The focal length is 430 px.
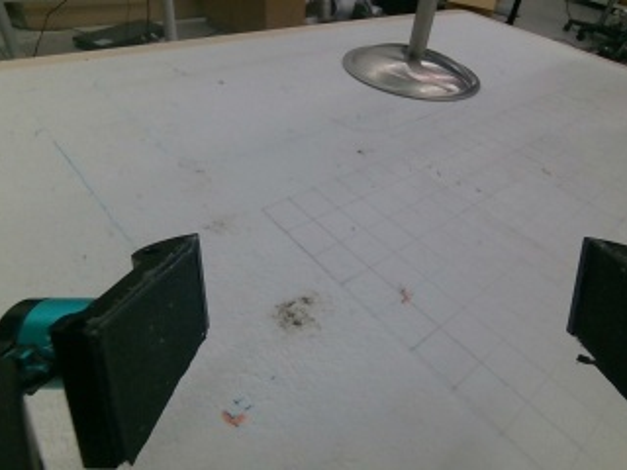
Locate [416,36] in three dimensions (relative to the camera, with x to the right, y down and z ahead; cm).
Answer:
(10.5, -20.3, 42.5)

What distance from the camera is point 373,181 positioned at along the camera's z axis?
28.8 cm

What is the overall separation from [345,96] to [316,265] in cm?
21.9

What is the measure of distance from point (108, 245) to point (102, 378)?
0.577 ft

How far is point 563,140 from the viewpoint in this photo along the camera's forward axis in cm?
36.5

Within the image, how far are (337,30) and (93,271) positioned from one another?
1.491ft

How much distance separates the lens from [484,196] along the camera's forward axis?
0.284 metres

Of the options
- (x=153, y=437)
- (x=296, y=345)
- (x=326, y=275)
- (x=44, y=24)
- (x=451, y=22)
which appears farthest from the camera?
(x=44, y=24)

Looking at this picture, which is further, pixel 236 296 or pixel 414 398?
pixel 236 296

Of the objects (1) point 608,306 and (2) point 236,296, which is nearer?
(1) point 608,306

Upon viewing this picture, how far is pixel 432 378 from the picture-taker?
6.99 inches

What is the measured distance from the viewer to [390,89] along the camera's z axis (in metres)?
0.406

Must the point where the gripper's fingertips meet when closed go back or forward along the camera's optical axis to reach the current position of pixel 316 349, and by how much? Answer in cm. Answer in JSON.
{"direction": "forward", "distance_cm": 7.2}

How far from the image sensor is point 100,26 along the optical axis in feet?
6.809

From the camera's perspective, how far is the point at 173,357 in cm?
8.3

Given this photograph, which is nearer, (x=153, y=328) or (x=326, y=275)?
(x=153, y=328)

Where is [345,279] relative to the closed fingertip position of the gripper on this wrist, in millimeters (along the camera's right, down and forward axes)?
(-1, 15, 105)

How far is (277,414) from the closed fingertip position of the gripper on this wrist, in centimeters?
8.4

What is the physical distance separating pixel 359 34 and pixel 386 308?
44.7 centimetres

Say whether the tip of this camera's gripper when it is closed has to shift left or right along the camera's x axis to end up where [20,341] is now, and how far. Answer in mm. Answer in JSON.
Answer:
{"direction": "left", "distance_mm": 65}

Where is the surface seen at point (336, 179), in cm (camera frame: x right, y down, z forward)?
(1.6, -3.7, 28.5)

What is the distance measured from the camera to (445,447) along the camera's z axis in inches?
6.14

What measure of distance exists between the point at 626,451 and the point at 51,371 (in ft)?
0.650

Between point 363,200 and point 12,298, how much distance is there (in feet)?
0.608

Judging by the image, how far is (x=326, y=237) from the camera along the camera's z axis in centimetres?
24.0

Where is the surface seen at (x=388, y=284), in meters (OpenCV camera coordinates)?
(0.039, 0.026, 0.216)

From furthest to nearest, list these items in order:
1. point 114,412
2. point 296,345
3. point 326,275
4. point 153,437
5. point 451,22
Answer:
point 451,22
point 326,275
point 296,345
point 153,437
point 114,412
